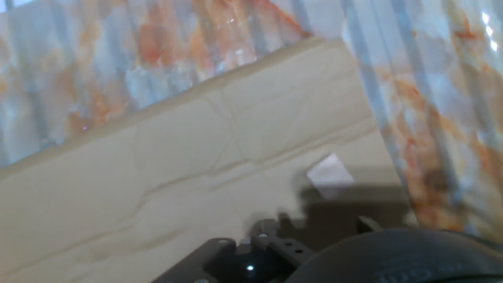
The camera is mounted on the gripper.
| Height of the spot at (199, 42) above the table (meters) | 0.000 |
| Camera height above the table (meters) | 0.339 |
